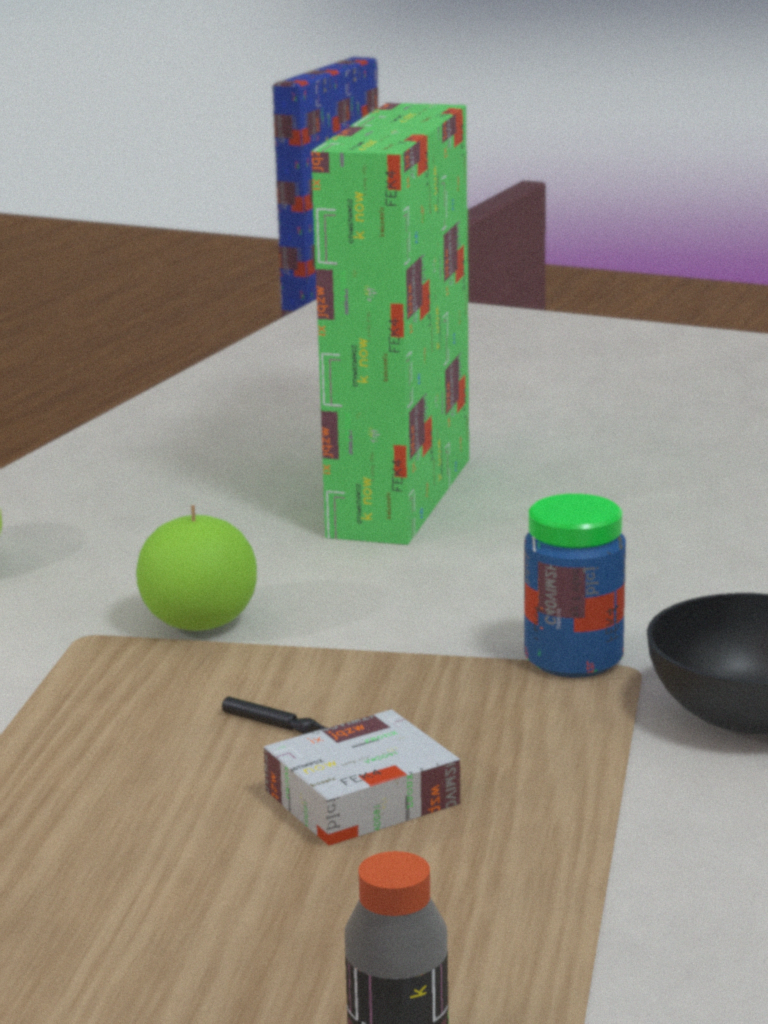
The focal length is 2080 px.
**Question:** Along the viewing direction, how far away is the box located at column 361, row 776?
**Answer:** 108.6 cm

**Question:** checking depth order, the bottle located at column 396, row 945 or the jar located at column 574, row 585 nearer the camera?
**Answer:** the bottle

**Question:** Which has more distance from the camera: the point at column 609, row 915 or the point at column 139, row 502?
**Answer:** the point at column 139, row 502

**Question:** The point at column 359, row 797 is how far from the camera?
**Answer:** 107.6 cm

**Question:** Which would the camera see as farther away: the point at column 590, row 570 or the point at column 428, row 538?
**Answer:** the point at column 428, row 538

**Question:** How far apart, point to point, are the bottle located at column 396, row 945 and the box located at column 361, row 776?
**Answer:** 23.2 cm

**Question:** Give an estimate of the distance between the jar located at column 574, row 585 and the point at column 359, row 797.
**Answer:** 22.2 cm

